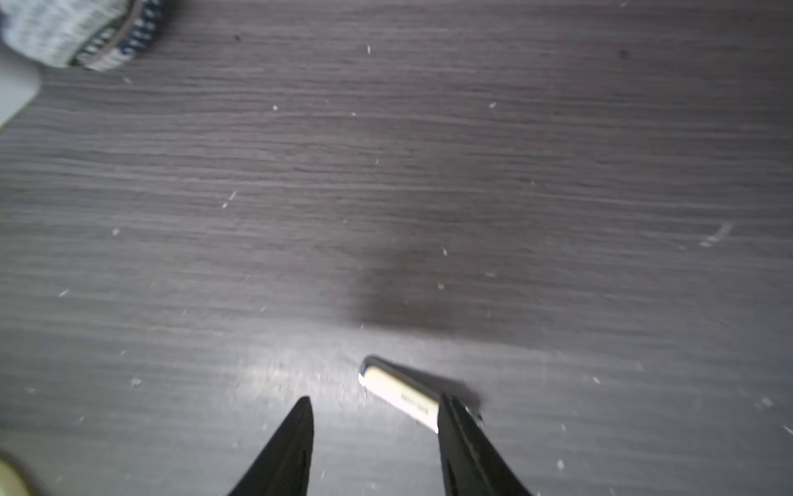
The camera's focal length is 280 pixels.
Counting only the direction the gripper points, the loose clipper near x=398, y=397 is ahead of the jaw tips by 2.2 cm.
For the fingers to line up with the loose clipper near x=398, y=397, the hand should shift 0.4 cm to the right.
